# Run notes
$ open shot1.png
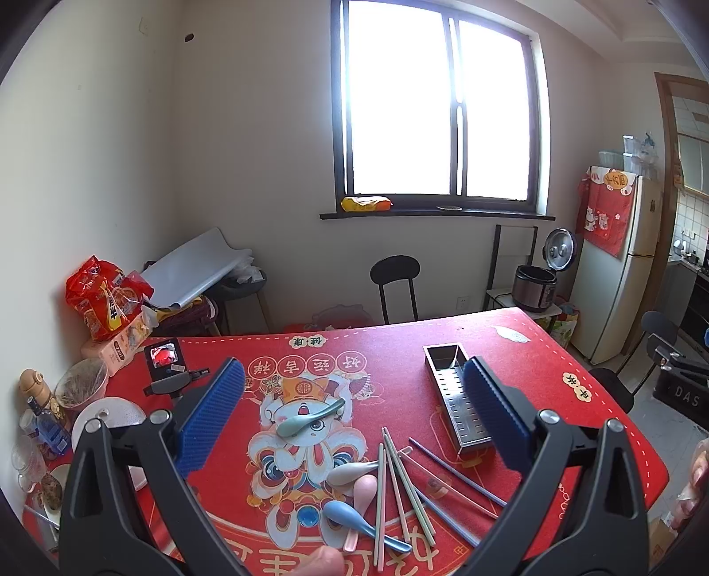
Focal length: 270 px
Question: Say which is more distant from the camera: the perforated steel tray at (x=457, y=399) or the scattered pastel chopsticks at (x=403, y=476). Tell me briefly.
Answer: It would be the perforated steel tray.

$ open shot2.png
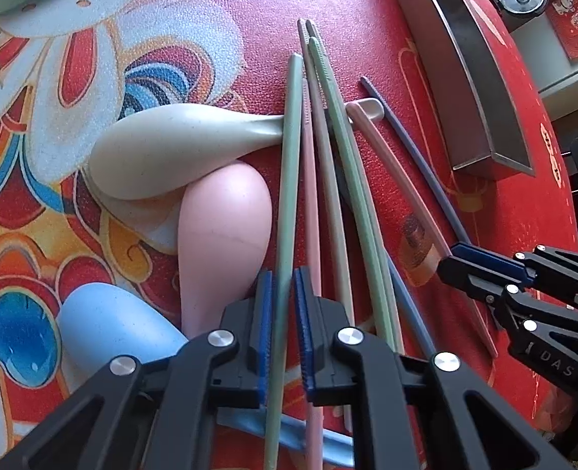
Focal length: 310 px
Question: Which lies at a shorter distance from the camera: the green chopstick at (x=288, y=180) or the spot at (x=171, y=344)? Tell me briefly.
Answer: The spot at (x=171, y=344).

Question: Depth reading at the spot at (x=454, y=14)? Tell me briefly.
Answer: The camera is 255 millimetres from the spot at (x=454, y=14).

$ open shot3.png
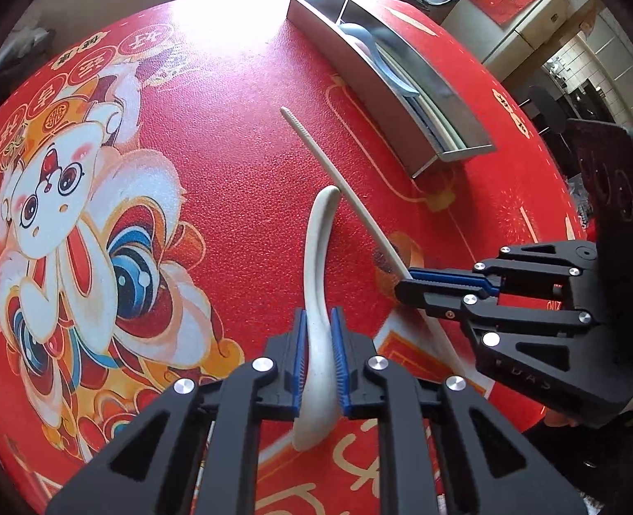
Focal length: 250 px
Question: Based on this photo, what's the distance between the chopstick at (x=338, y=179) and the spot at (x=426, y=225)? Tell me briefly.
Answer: Looks like 82 millimetres.

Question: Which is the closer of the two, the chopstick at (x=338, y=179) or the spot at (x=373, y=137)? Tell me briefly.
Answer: The closer one is the chopstick at (x=338, y=179).

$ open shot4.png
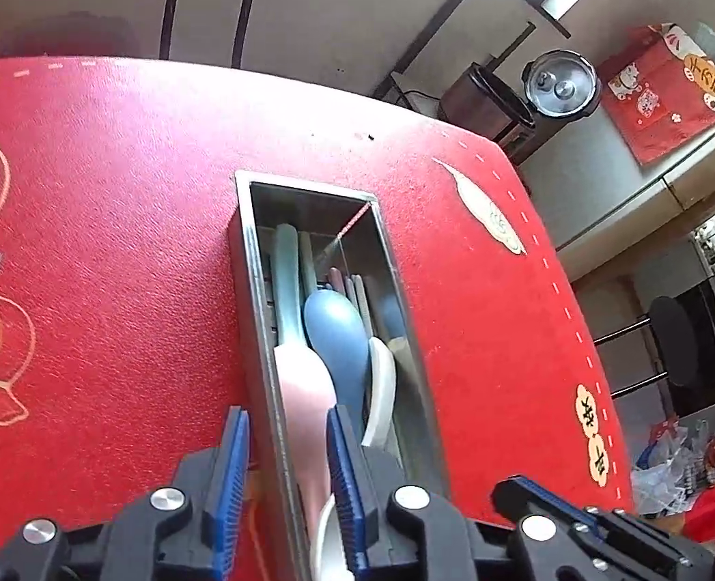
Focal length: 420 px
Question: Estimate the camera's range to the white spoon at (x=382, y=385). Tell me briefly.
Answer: The white spoon at (x=382, y=385) sits about 223 millimetres away.

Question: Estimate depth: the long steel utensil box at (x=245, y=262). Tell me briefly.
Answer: I'd estimate 202 millimetres.

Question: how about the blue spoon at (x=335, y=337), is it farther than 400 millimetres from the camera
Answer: no

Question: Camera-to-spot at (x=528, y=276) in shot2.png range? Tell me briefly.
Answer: The depth is 145 millimetres.

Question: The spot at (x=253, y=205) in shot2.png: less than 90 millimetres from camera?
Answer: no

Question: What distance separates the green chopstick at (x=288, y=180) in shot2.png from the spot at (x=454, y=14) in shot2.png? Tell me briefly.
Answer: approx 322 millimetres

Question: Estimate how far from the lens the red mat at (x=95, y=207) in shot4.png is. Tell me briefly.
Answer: Maybe 207 millimetres.

